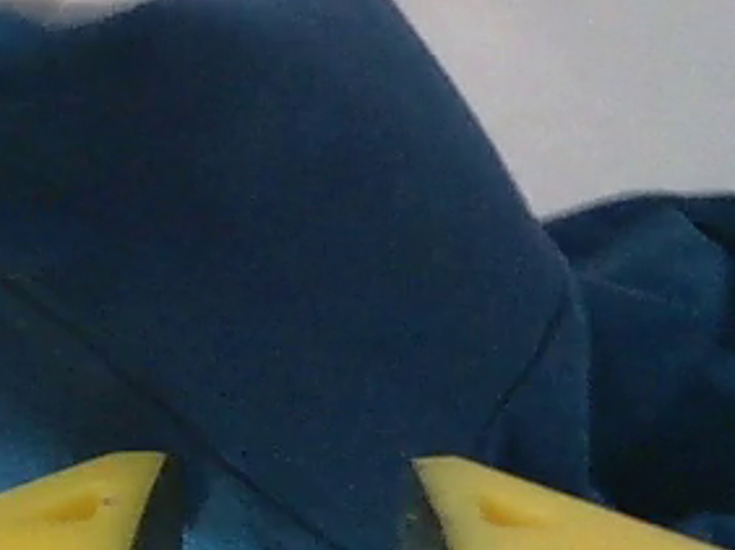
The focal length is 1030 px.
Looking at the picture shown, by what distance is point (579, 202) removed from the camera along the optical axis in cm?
42.1

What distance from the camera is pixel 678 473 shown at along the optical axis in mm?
292

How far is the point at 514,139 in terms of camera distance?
1.482ft

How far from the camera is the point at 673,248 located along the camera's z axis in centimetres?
33.4

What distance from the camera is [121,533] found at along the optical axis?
76 mm

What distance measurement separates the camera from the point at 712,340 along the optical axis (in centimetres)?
30.7

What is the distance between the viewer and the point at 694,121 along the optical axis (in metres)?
0.416

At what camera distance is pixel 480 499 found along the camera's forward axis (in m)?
0.085

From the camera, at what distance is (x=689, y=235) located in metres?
0.338
